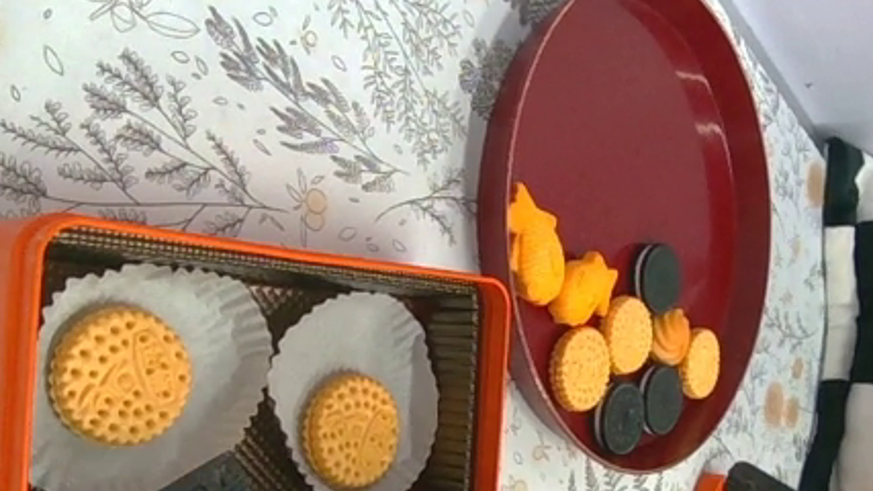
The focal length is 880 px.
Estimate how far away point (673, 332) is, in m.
0.576
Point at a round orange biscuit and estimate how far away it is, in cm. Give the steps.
Location: (352, 412)
Edges: (351, 373), (351, 489)
Apparent size = 489 - 373 = 116 px
True size ~ 5.0 cm
Distance from the camera = focal length * true size / apparent size = 880 * 5.0 / 116 = 37.9 cm
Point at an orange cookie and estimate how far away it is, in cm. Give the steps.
Location: (117, 361)
Edges: (118, 305), (118, 444)
Apparent size = 444 - 305 = 139 px
True size ~ 4.7 cm
Distance from the camera = focal length * true size / apparent size = 880 * 4.7 / 139 = 29.8 cm
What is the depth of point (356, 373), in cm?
38.6
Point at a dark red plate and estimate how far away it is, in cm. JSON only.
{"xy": [624, 125], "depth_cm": 54.0}
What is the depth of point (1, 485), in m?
0.240
